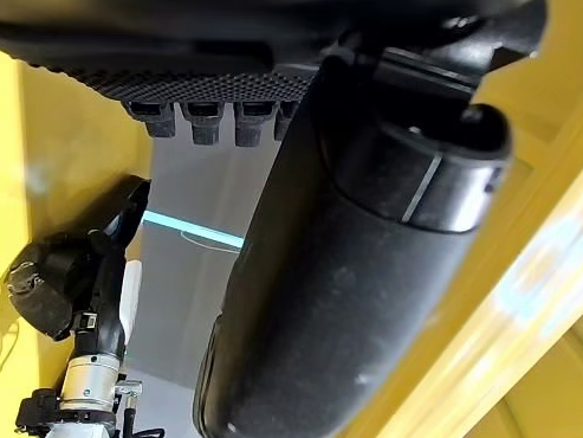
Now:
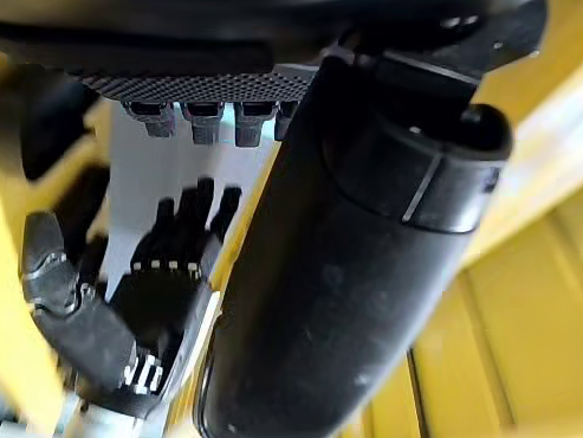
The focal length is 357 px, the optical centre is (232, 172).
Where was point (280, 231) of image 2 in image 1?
on the gripper
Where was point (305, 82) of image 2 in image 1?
on the gripper
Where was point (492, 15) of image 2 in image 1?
on the gripper
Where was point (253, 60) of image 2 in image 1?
on the gripper
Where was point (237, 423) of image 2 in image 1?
on the gripper
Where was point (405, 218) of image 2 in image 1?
on the gripper
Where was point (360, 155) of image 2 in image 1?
on the gripper
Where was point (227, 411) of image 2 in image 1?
on the gripper
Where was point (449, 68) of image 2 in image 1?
on the gripper
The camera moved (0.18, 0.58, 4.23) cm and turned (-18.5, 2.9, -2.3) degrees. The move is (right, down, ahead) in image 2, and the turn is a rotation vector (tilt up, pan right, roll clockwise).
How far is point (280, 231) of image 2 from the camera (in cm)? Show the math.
In image 1: it moves with the camera, so can't triangulate
Estimated depth ≈ 7.8 cm
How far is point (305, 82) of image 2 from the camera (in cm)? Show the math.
In image 1: it moves with the camera, so can't triangulate
Estimated depth ≈ 8.4 cm
